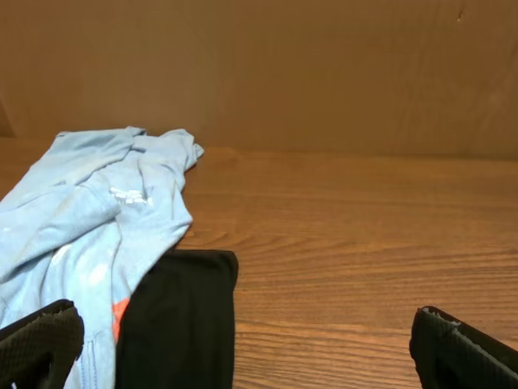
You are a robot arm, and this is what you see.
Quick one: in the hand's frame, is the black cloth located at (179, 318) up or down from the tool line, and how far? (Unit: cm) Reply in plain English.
In gripper coordinates, the vertical correction needed to align with the black cloth located at (179, 318) is 13.7 cm down.
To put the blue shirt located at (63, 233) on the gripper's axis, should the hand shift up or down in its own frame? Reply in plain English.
In the gripper's own frame, pointing straight at the blue shirt located at (63, 233) requires the gripper to move down.
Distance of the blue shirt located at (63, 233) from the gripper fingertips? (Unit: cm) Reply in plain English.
The fingertips are 27.4 cm from the blue shirt located at (63, 233).
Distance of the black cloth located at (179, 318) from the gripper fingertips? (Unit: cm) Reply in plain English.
The fingertips are 20.0 cm from the black cloth located at (179, 318).
